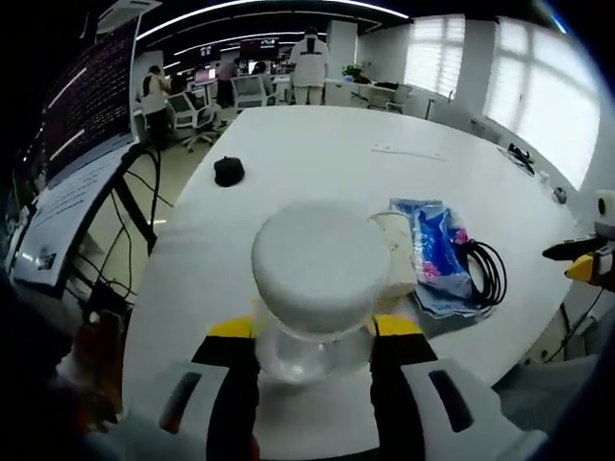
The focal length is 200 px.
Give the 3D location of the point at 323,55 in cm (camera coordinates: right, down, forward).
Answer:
(11.7, -228.4, 193.0)

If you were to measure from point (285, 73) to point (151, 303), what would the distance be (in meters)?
3.415

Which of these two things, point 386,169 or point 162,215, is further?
point 162,215

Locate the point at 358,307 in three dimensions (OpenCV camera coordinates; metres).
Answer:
(0.012, 0.021, 0.050)

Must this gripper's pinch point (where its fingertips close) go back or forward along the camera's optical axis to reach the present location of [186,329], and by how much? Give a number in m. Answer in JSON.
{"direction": "forward", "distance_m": 0.052}

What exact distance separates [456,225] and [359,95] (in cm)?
362.2

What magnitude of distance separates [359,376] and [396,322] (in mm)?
116

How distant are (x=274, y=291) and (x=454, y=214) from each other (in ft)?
1.053

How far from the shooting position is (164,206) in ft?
4.849

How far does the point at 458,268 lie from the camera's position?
19.6cm

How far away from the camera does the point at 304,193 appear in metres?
0.352

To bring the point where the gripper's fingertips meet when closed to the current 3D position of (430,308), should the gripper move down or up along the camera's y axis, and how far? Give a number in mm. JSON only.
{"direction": "down", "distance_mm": 35}

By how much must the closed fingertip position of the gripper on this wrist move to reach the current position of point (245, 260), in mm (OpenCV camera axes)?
(-86, -10, 126)

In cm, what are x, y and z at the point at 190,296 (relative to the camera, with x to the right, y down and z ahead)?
(-15.2, 8.2, 20.6)

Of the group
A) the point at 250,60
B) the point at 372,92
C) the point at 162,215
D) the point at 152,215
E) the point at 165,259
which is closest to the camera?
the point at 152,215

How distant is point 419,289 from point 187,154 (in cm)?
288.2

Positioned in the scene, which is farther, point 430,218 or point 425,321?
point 430,218

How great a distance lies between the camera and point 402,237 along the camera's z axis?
19.9 centimetres

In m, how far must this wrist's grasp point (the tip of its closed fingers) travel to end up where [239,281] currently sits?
0.136

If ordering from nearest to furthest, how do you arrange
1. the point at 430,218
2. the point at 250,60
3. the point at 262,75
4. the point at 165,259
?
the point at 165,259
the point at 430,218
the point at 262,75
the point at 250,60

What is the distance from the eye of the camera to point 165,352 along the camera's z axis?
0.151 m

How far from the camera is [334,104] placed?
276.0 centimetres

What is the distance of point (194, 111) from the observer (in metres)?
1.894

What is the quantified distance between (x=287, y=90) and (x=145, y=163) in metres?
2.349

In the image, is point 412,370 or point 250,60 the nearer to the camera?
point 412,370

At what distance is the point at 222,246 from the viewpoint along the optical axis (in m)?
0.263

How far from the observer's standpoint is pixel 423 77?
2812 mm
